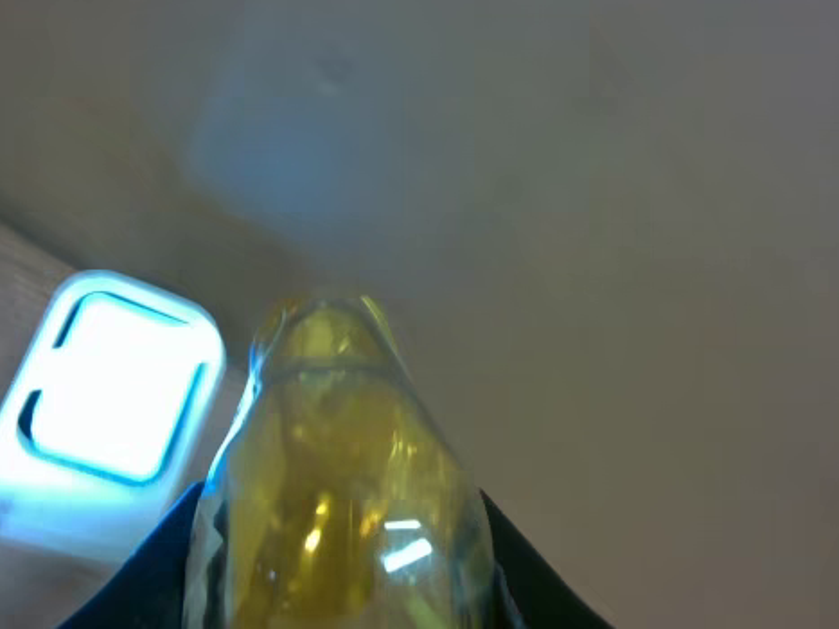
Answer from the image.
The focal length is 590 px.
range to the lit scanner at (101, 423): 281 mm
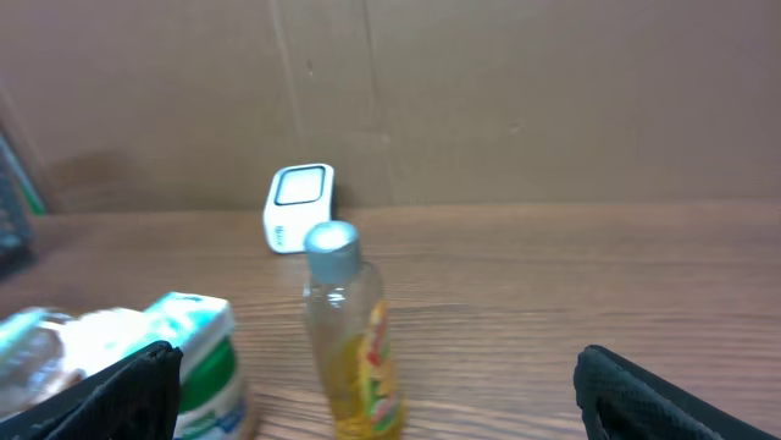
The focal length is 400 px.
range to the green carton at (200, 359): 249 mm
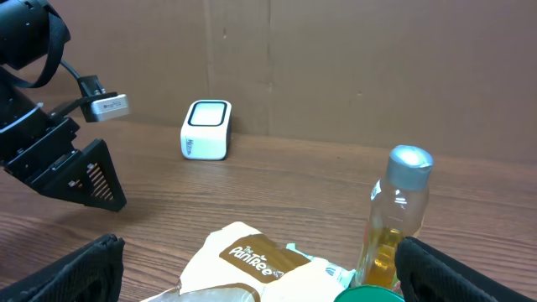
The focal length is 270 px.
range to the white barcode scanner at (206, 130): 523 mm
